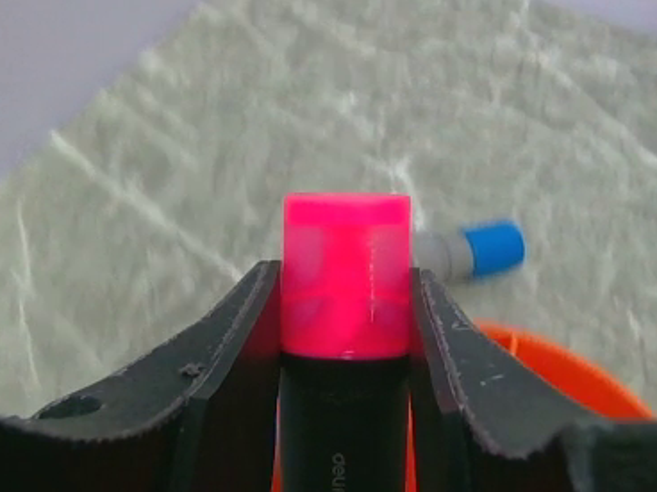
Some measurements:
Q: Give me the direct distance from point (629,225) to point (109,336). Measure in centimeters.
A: 29.8 cm.
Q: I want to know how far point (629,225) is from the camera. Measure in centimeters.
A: 41.1 cm.
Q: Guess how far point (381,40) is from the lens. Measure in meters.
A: 0.509 m.
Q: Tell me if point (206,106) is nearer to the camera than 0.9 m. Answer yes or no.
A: Yes.
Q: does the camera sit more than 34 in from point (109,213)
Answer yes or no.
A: No.
